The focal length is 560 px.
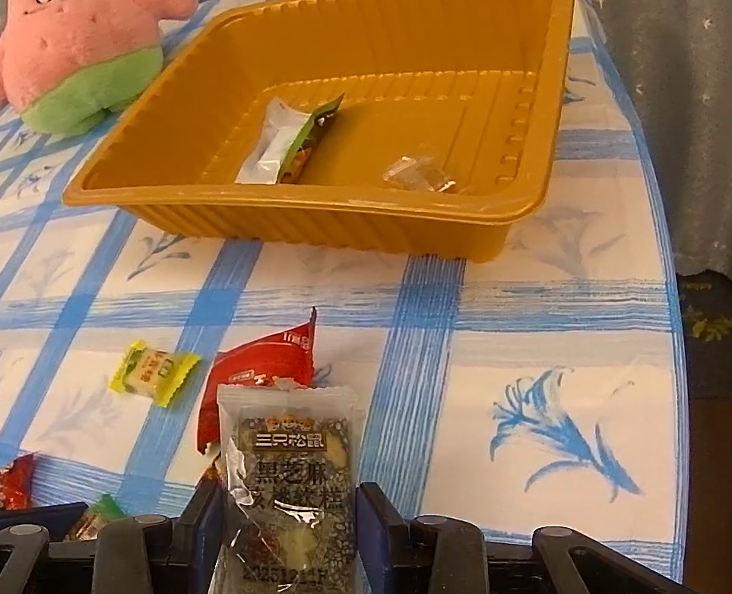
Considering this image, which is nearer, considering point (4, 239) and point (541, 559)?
point (541, 559)

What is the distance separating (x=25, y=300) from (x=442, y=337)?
0.31 m

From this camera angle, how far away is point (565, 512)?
0.18 m

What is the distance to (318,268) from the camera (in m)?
0.29

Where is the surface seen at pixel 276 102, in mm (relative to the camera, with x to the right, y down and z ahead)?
(-56, -131, 362)

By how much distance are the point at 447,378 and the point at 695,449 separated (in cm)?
88.2

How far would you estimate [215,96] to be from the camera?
0.40 m

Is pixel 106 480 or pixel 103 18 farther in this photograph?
pixel 103 18

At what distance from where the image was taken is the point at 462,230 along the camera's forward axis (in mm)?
238

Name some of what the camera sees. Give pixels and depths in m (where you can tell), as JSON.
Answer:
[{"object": "clear sesame-bar packet", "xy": [289, 503]}, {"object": "orange tray", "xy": [534, 199], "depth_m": 0.191}]

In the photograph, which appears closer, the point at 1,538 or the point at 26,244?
the point at 1,538

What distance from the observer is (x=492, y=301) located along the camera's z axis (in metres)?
0.25

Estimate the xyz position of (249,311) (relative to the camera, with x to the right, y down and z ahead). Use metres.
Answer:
(-0.060, 0.007, 0.291)

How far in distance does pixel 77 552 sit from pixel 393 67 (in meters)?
0.37

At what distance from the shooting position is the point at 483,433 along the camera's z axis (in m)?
0.21

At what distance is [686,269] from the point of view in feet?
3.42

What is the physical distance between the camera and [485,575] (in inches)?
2.97

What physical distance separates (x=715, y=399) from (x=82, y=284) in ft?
3.39
